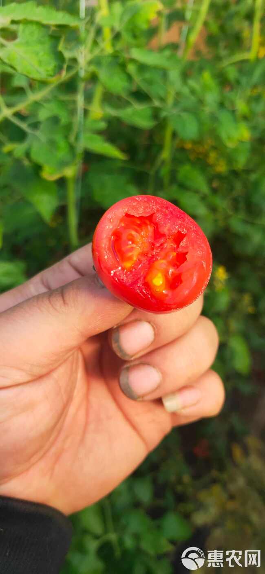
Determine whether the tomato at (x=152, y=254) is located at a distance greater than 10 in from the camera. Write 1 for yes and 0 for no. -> 0
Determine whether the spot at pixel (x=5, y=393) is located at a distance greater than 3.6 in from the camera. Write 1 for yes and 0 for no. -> 1
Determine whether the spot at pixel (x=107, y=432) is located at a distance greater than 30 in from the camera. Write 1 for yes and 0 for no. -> 0
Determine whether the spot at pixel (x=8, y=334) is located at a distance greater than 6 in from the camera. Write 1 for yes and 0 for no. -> 1
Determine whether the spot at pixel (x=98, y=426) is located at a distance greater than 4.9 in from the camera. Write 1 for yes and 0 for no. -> 1
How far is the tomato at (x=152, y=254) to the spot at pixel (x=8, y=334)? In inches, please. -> 2 in
